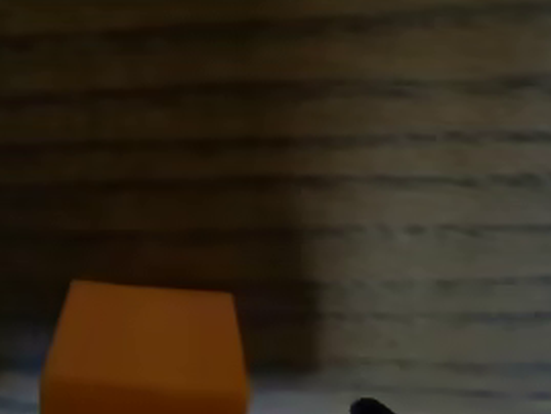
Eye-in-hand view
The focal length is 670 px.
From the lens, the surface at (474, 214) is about 108 mm away.
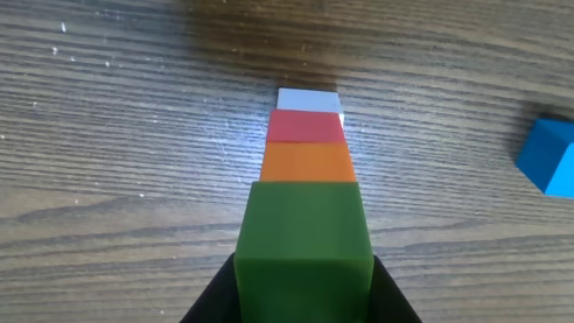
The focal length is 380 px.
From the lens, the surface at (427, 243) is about 206 mm away.
